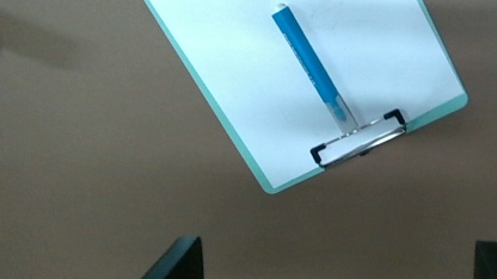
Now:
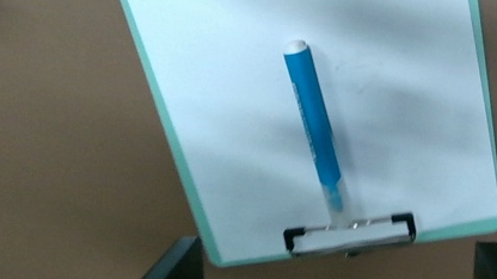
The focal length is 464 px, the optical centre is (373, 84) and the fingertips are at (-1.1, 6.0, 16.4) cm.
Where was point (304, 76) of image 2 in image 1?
[290, 26]
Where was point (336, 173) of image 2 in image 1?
[333, 91]
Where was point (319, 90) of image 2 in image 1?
[303, 34]
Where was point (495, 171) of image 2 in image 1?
[448, 61]
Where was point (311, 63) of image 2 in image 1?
[292, 16]
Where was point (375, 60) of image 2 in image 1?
[336, 2]
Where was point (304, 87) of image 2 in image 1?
[291, 34]
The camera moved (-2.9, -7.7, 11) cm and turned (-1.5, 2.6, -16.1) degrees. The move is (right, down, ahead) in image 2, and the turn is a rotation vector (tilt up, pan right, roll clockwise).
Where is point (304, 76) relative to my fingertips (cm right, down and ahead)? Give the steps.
Match in image 1: (290, 26)
Lens distortion: small
Without the rotation = (290, 26) rotated by (1.5, -2.6, 16.1) degrees = (289, -11)
Parallax in y = -11 - 76 = -87 px
Pixels from centre = -11 - 84 = -95 px
Depth = (focal length * move down - pixels from centre * move ahead) / parallax = (464 * (-7.7) - (-95) * 11) / (-87) = (-3572.8 - (-1045)) / (-87) = -2527.8 / (-87) = 29.1 cm
Right of the camera = (x - centre x) * depth / focal length = (304 - 373) * 29.1 / 464 = -4.3 cm
Down from the camera = (y - centre y) * depth / focal length = (76 - 84) * 29.1 / 464 = -0.5 cm
Offset = (right, down, depth) - fingertips = (-4.3, -0.5, 29.1) - (-1.1, 6.0, 16.4) = (-3.2, -6.5, 12.7) cm
Would closing now pinch that exact spot? no
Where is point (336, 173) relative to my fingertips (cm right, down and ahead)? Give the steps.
Match in image 1: (333, 91)
Lens distortion: small
Without the rotation = (333, 91) rotated by (1.5, -2.6, 16.1) degrees = (313, 65)
Parallax in y = 65 - 173 = -108 px
Pixels from centre = 65 - 84 = -19 px
Depth = (focal length * move down - pixels from centre * move ahead) / parallax = (464 * (-7.7) - (-19) * 11) / (-108) = (-3572.8 - (-209)) / (-108) = -3363.8 / (-108) = 31.1 cm
Right of the camera = (x - centre x) * depth / focal length = (336 - 373) * 31.1 / 464 = -2.5 cm
Down from the camera = (y - centre y) * depth / focal length = (173 - 84) * 31.1 / 464 = 6.0 cm
Offset = (right, down, depth) - fingertips = (-2.5, 6.0, 31.1) - (-1.1, 6.0, 16.4) = (-1.4, 0.0, 14.7) cm
Would closing now pinch that exact spot? no
